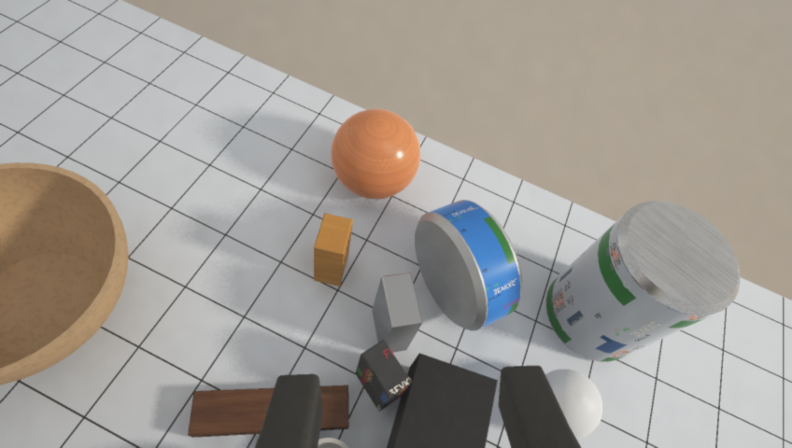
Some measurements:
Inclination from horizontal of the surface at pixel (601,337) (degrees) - 90°
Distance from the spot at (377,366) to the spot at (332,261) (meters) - 0.077 m
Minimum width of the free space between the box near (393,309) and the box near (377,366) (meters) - 0.005 m
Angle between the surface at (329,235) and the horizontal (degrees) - 0°
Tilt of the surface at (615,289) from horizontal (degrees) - 90°
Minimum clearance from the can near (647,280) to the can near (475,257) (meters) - 0.040 m
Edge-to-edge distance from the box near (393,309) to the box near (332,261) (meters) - 0.029 m
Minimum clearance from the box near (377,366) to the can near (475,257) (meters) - 0.056 m
